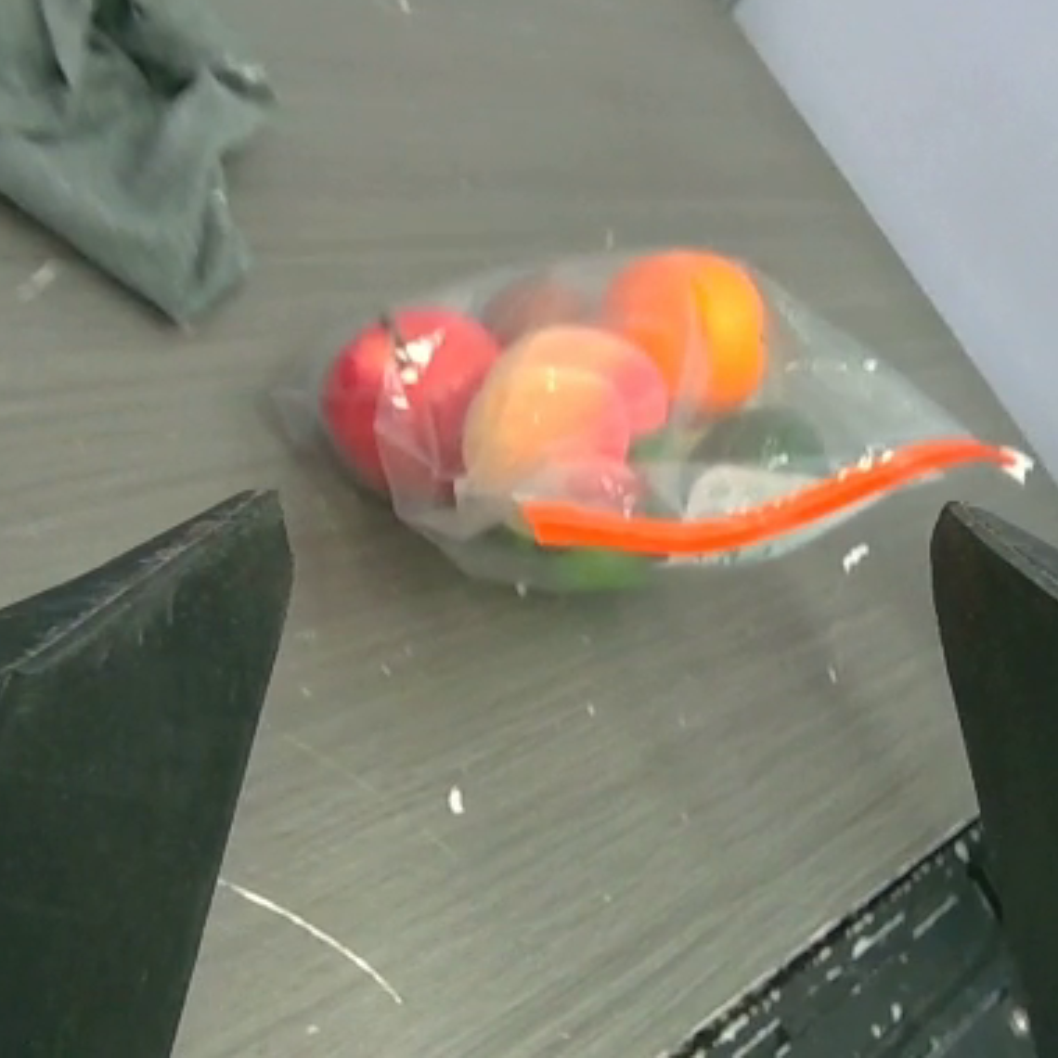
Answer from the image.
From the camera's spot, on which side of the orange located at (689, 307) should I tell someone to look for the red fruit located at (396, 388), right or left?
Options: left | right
left
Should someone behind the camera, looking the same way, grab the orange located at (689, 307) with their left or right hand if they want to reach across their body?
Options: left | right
left
